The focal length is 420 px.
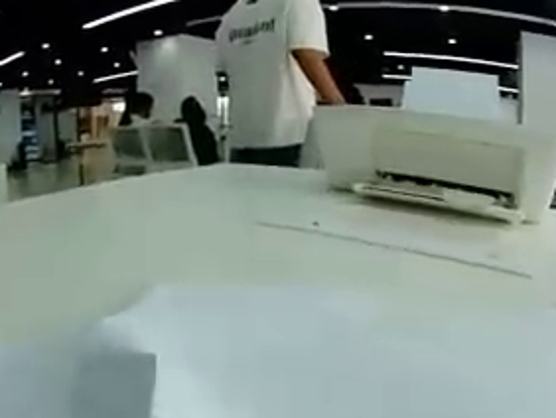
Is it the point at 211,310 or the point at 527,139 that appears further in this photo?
the point at 527,139

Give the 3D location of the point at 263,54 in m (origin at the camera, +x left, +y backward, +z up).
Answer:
(0.043, -1.561, 0.614)

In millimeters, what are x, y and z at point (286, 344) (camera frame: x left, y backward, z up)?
(-5, -197, -66)

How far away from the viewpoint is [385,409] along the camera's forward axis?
0.484 ft

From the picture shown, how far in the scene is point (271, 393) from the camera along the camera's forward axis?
0.513 feet

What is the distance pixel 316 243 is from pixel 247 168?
65.2cm

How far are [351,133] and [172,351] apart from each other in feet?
1.854

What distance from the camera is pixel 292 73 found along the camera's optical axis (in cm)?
155.0

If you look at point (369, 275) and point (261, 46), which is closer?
point (369, 275)

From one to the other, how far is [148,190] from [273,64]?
40.98 inches

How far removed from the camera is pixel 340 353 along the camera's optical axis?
18.9 cm

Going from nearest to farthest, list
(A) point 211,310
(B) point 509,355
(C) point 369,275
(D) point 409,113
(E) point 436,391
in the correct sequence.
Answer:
(E) point 436,391
(B) point 509,355
(A) point 211,310
(C) point 369,275
(D) point 409,113

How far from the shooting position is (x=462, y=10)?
4526 millimetres

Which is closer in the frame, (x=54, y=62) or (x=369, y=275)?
(x=369, y=275)

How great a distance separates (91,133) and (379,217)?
5021 mm

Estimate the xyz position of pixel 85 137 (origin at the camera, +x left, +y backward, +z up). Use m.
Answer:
(2.349, -4.764, 0.979)

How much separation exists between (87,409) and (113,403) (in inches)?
0.43

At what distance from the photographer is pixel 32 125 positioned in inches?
178.86

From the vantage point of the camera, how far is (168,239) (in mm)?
380

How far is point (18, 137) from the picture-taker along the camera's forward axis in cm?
442.8

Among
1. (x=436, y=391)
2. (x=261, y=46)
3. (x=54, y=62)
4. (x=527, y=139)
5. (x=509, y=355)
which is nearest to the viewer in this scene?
(x=436, y=391)

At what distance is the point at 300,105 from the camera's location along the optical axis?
1576mm

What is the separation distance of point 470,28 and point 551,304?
6.090 meters
